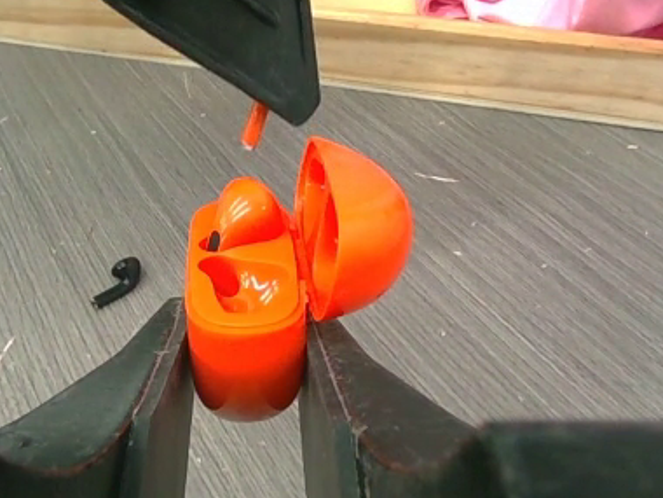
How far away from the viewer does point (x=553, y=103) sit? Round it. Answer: Approximately 17 inches
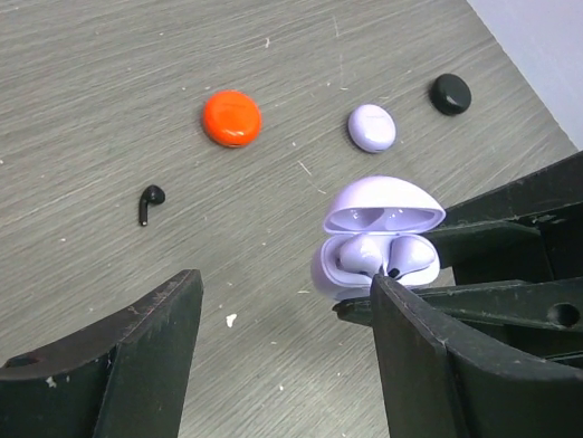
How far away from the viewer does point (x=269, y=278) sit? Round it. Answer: Approximately 14 inches
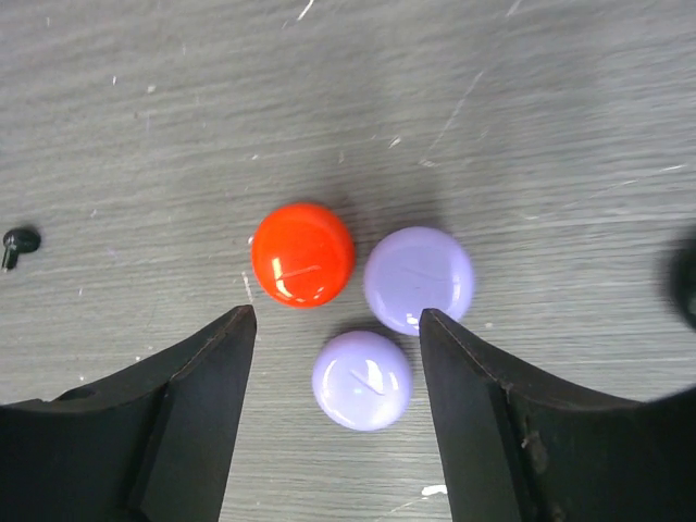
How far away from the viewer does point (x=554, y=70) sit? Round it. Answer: Approximately 7 inches
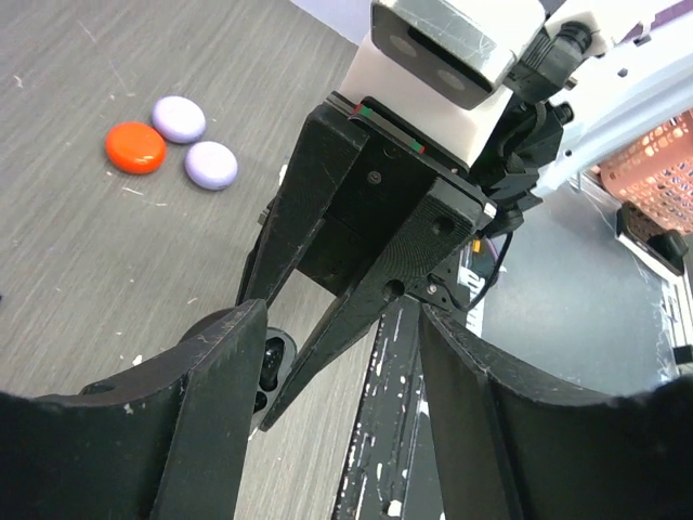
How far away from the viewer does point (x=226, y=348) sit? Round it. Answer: Approximately 4 inches
